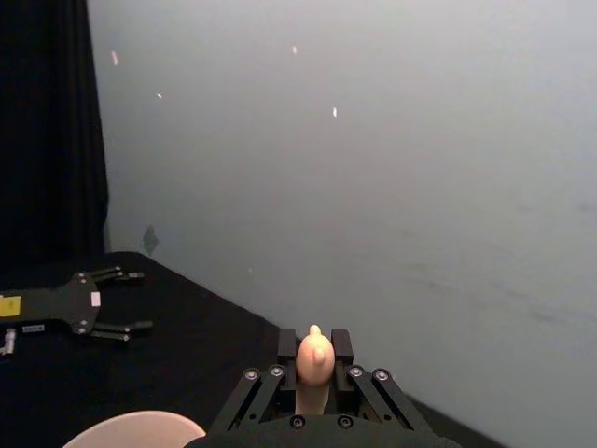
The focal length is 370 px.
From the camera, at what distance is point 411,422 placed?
0.365 feet

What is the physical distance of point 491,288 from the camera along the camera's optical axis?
410 millimetres

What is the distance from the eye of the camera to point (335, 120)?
0.502 m

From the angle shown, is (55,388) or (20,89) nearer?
(55,388)

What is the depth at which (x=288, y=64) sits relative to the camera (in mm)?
537

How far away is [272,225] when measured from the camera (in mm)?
606

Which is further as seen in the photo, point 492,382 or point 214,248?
point 214,248

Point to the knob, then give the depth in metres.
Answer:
(316, 355), 0.142 metres

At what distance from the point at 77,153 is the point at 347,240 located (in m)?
0.744

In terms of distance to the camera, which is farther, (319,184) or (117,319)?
(117,319)

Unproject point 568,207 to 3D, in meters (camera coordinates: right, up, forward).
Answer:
(0.265, 0.016, 0.354)

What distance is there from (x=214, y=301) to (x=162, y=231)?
0.234 metres

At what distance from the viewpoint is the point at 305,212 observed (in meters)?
0.559

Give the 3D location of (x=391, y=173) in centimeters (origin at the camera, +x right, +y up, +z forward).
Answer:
(12.0, 6.5, 46.4)

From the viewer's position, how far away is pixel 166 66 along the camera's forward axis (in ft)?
2.359

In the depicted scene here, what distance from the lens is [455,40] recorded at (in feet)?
1.294

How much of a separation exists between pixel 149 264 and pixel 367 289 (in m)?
0.541
